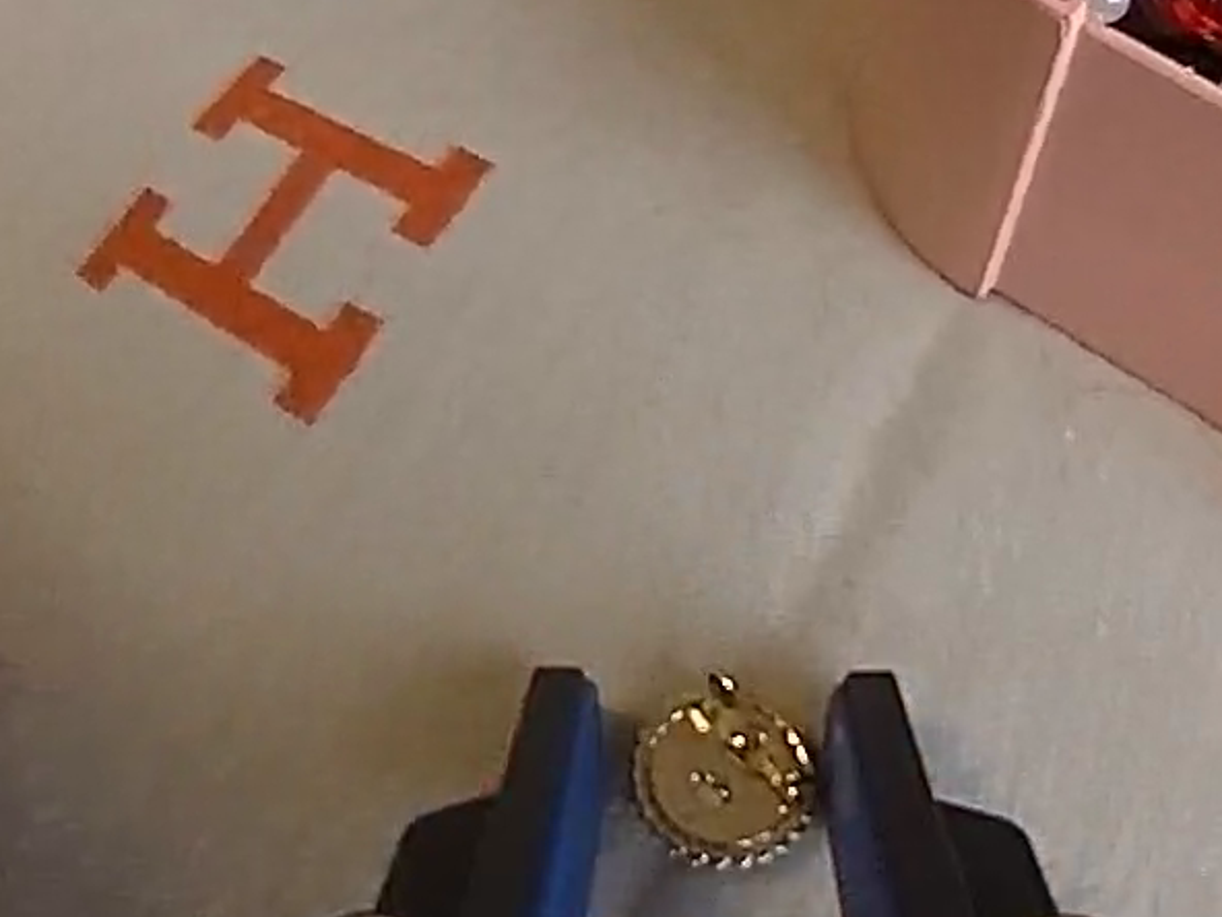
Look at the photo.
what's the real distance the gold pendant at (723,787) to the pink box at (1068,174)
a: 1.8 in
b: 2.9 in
b: 2.9 in
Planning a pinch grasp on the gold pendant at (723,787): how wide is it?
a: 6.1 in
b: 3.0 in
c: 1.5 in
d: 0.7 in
d: 0.7 in
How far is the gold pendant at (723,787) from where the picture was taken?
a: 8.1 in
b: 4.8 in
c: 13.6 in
b: 4.8 in
